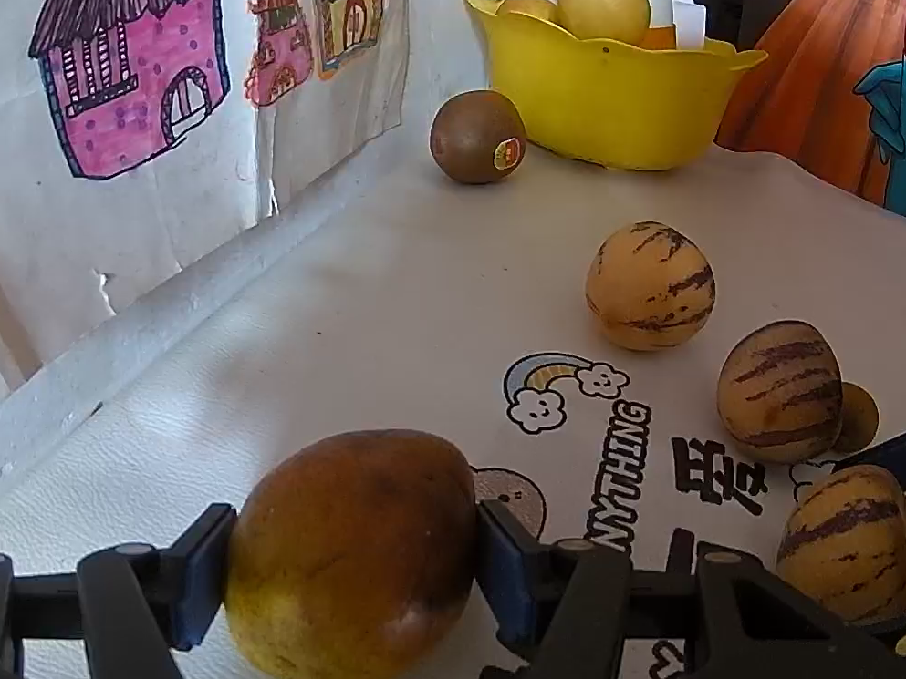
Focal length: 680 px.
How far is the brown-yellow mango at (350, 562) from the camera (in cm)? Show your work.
True size ≈ 4.8 cm
Endpoints: (229, 555), (474, 571)
Size in pixels = sqrt((474 - 229)^2 + (571 - 555)^2) = 246 px
Distance from the camera = focal length * true size / size in pixels = 680 * 4.8 / 246 = 13.3 cm
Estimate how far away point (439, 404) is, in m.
0.231
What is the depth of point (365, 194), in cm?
36.7
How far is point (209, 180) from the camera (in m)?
0.228
